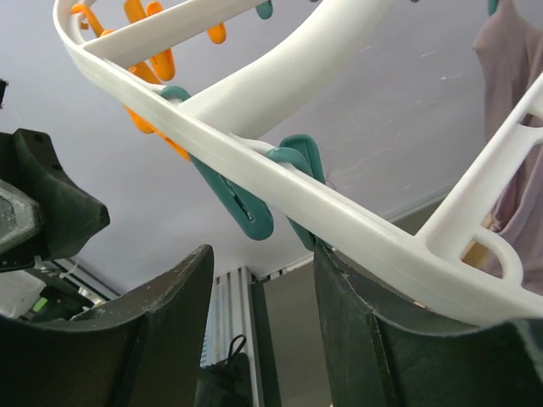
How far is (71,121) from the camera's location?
21.08 inches

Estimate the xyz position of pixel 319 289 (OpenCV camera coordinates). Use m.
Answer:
(0.019, 0.033, 0.133)

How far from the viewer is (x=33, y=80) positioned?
496 mm

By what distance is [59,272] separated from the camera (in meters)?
0.677

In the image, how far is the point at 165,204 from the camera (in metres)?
0.645

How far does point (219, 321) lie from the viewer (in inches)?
26.95

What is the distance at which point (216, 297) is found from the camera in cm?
73.8

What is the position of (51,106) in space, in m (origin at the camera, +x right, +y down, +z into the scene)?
(-0.348, -0.158, 0.519)

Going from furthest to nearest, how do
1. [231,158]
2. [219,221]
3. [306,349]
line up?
[219,221], [306,349], [231,158]

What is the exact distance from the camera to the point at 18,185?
229 mm

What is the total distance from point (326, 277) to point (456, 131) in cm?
62.5

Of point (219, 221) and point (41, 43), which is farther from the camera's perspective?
point (219, 221)

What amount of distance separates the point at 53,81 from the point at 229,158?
522 mm

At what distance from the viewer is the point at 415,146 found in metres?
0.634

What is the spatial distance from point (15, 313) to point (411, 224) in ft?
2.183

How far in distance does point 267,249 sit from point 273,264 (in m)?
0.049

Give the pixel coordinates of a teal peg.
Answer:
(243,208)

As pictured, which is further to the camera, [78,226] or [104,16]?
[104,16]
